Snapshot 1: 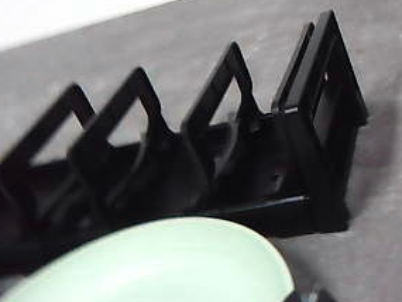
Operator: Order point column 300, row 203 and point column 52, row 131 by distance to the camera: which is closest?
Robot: point column 300, row 203
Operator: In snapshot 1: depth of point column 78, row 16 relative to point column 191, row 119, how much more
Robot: 59.5 cm
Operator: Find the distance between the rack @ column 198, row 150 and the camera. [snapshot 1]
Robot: 34.6 cm
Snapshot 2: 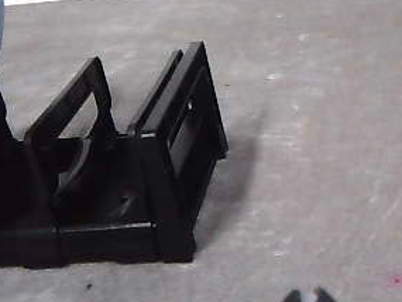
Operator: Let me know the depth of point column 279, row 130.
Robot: 44.5 cm
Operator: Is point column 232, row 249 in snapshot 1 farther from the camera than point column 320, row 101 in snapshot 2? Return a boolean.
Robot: false
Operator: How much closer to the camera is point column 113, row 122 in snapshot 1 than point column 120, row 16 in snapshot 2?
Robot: 33.2 cm
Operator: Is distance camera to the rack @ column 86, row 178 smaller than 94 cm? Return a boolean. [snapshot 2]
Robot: true
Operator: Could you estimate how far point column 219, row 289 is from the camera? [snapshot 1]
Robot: 32.7 cm
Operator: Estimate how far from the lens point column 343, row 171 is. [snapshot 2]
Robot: 38.3 cm
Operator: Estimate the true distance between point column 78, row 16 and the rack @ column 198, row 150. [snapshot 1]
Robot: 64.3 cm
